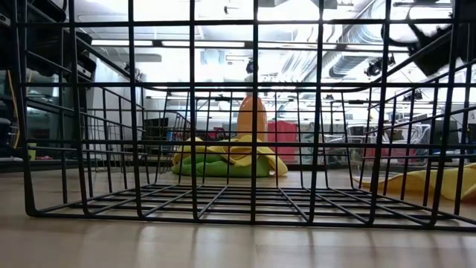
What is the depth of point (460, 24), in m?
0.245
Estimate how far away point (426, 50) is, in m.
0.315
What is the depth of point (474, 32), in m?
0.290
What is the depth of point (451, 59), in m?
0.332
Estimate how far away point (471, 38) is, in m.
0.290
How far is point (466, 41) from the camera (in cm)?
29.4
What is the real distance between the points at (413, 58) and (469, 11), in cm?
9.6
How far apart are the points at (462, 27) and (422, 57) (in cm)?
8.8
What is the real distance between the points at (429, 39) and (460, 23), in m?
0.067
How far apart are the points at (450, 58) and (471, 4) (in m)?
0.106
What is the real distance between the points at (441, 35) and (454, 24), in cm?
6.6
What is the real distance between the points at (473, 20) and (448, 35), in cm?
7.8
